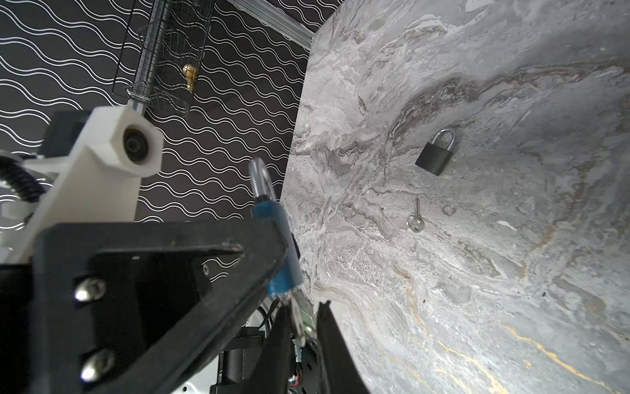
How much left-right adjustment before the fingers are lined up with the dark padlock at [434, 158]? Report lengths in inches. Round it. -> right 6 in
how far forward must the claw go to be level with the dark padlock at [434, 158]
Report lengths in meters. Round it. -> roughly 0.18 m
